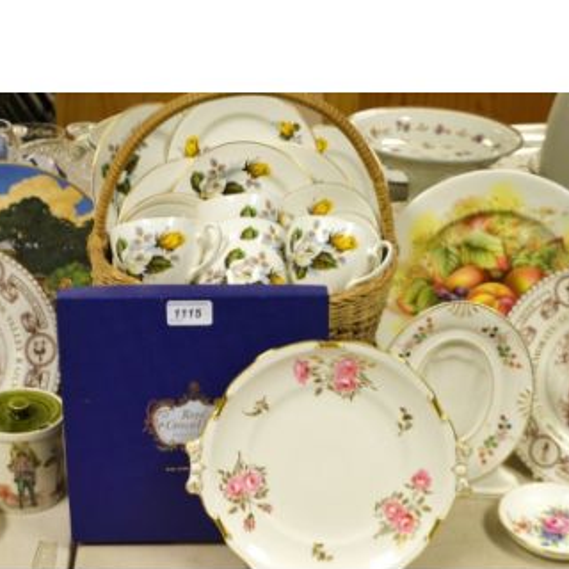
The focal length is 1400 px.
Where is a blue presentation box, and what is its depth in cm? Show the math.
Position in the image: (157, 393)
Opposite edges: (72, 532), (228, 287)
Apparent size = √((228 - 72)² + (532 - 287)²) = 290 px
True size ≈ 29.0 cm
Depth = focal length × true size / apparent size = 1400 × 29.0 / 290 = 140.0 cm
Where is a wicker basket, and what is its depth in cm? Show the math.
Position in the image: (340, 304)
Opposite edges: (109, 169), (393, 262)
Apparent size = √((393 - 109)² + (262 - 169)²) = 299 px
True size ≈ 30.4 cm
Depth = focal length × true size / apparent size = 1400 × 30.4 / 299 = 142.3 cm
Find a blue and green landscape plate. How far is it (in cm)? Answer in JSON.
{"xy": [6, 219], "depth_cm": 162.3}
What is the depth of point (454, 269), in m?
1.669
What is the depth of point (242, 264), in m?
1.450
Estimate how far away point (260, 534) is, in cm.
138.8
